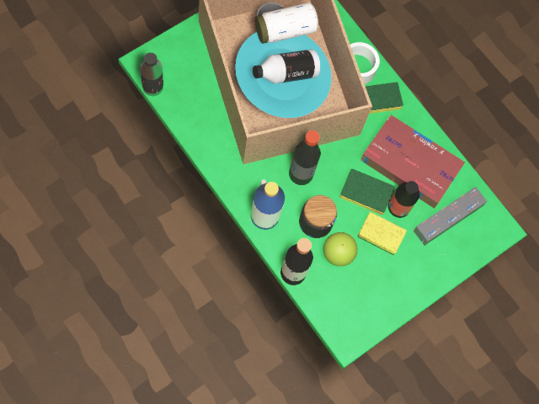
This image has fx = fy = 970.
depth of pixel x=184, y=13 -> 3.30 metres
The bottle at pixel x=297, y=263 — depth? -> 2.11 metres
Is the gap between the camera and pixel x=356, y=197 smaller than 3.7 metres? Yes or no? -> yes
